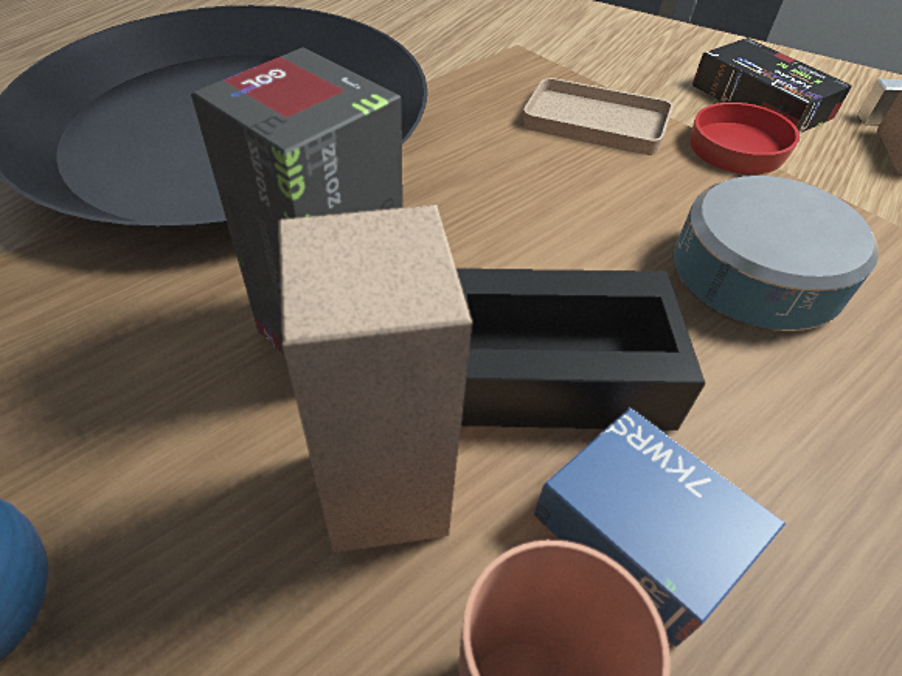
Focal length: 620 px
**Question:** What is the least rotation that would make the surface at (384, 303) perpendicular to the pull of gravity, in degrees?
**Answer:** About 0 degrees

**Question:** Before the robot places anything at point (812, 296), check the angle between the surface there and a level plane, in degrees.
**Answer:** About 88 degrees

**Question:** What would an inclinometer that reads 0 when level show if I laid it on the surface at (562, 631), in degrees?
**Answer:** About 83 degrees

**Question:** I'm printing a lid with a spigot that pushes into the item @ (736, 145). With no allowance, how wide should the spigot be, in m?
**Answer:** About 0.058 meters

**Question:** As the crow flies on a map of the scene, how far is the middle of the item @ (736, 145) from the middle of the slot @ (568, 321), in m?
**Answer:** About 0.236 meters

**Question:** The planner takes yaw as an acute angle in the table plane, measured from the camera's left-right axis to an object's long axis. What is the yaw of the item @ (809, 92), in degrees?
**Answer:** About 56 degrees

